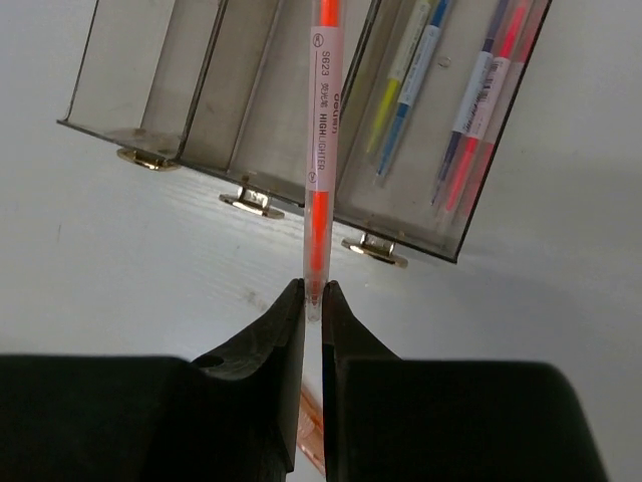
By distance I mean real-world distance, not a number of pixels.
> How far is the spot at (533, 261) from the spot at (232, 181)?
roughly 18.3 centimeters
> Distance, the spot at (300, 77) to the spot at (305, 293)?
roughly 18.1 centimeters
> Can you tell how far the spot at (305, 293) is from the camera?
roughly 13.0 centimeters
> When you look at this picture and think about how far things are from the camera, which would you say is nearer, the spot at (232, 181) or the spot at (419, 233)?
the spot at (232, 181)
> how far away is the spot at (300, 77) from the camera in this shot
roughly 26.1 centimeters
